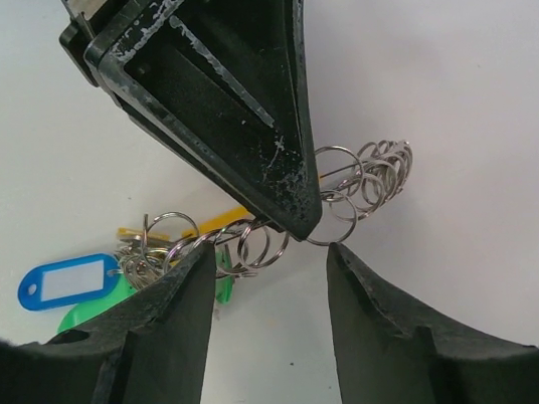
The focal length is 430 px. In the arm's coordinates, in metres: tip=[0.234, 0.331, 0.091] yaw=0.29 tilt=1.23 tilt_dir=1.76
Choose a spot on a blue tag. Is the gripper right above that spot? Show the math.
Blue tag: at (69, 279)
Where the gripper would land: (226, 285)
Error right in the image ≈ -0.077 m
Error up in the image ≈ -0.001 m
Image right, in the arm's axes = (cos(yaw), sin(yaw)) = (cos(0.29), sin(0.29)) = (0.958, 0.286)
Image up, in the arm's axes = (-sin(yaw), cos(yaw)) = (-0.286, 0.958)
Move = error right × image right + error up × image up = -0.077 × (0.958, 0.286) + (-0.001) × (-0.286, 0.958) = (-0.073, -0.023) m
New position = tip + move = (0.234, 0.331) + (-0.073, -0.023) = (0.161, 0.308) m
Length of the move = √((-0.073)² + (-0.023)²) = 0.077 m
Lined up (within 0.02 m)? 0.077 ≥ 0.02, so no
